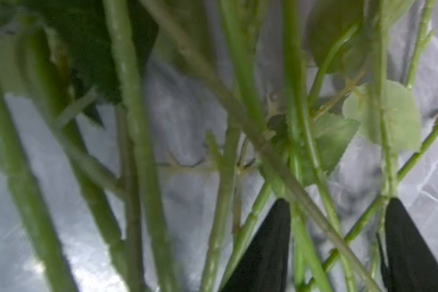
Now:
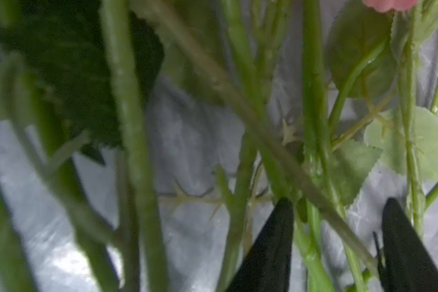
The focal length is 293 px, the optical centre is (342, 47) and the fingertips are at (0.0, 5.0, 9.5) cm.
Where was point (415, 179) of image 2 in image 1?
[388, 144]
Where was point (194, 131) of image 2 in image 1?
[184, 106]
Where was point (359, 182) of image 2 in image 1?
[340, 152]
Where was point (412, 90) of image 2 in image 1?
[383, 62]
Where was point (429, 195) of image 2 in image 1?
[405, 166]
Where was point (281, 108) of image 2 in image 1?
[265, 85]
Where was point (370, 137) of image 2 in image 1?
[348, 110]
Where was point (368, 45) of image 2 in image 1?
[344, 26]
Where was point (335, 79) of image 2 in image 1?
[315, 58]
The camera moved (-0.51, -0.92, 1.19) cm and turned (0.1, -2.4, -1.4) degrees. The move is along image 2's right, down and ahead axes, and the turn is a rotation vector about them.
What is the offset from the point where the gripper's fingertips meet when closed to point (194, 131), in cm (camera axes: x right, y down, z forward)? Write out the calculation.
In image 1: (184, 106)
Lens distortion: small
With the camera's turn undone = (184, 106) rotated by (-0.1, 2.4, 1.4) degrees = (198, 102)
Shift in y = 102 − 131 = -29 px
Pixels from centre = 102 − 47 = 55 px
Depth = (focal length × move down − pixels from centre × move ahead) ÷ shift = (293 × (-0.92) − 55 × 1.19) ÷ (-29) = (-269.56 − 65.45) ÷ (-29) = -335.01 ÷ (-29) = 11.6 cm
Right of the camera ≈ -5.8 cm
Down from the camera ≈ 3.1 cm
Offset = (right, down, depth) − fingertips = (-5.8, 3.1, 11.6) − (0.0, 5.0, 9.5) = (-5.8, -1.9, 2.1) cm
If I closed now, would that point be between the fingertips? no
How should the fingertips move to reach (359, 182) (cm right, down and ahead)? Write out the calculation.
In image 1: (340, 152)
Lens distortion: small
With the camera's turn undone = (340, 152) rotated by (-0.1, 2.4, 1.4) degrees = (350, 153)
Shift in y = 153 − 182 = -29 px
Pixels from centre = 153 − 47 = 106 px
Depth = (focal length × move down − pixels from centre × move ahead) ÷ shift = (293 × (-0.92) − 106 × 1.19) ÷ (-29) = (-269.56 − 126.14) ÷ (-29) = -395.7 ÷ (-29) = 13.6 cm
Right of the camera ≈ 0.8 cm
Down from the camera ≈ 5.9 cm
Offset = (right, down, depth) − fingertips = (0.8, 5.9, 13.6) − (0.0, 5.0, 9.5) = (0.8, 0.9, 4.1) cm
If I closed now, would that point be between the fingertips? no
